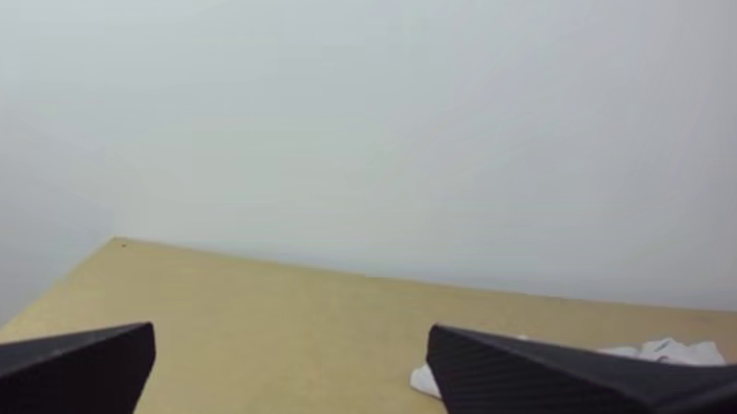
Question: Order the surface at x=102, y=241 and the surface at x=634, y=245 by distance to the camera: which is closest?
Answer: the surface at x=102, y=241

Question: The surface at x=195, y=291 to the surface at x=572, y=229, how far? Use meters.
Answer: roughly 0.510 meters

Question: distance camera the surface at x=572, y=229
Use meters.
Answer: roughly 0.632 meters

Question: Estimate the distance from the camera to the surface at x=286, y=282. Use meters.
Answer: roughly 0.518 meters

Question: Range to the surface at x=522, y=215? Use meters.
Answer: roughly 0.616 meters

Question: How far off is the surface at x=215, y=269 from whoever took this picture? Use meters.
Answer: roughly 0.511 meters

